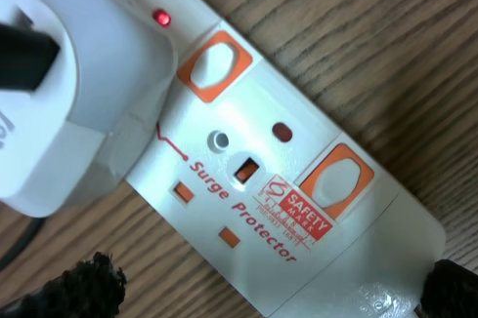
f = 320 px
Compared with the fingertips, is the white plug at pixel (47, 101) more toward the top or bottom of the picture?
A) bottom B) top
B
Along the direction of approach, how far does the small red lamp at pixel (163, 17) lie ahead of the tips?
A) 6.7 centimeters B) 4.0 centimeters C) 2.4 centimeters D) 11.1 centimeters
B
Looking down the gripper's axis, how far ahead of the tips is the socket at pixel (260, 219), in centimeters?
1.5 centimeters.
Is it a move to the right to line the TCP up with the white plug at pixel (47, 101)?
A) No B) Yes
A
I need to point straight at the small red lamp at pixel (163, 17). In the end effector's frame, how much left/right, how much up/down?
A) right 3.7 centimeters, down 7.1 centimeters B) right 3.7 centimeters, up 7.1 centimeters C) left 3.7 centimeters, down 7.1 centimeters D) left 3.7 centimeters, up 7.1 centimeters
D
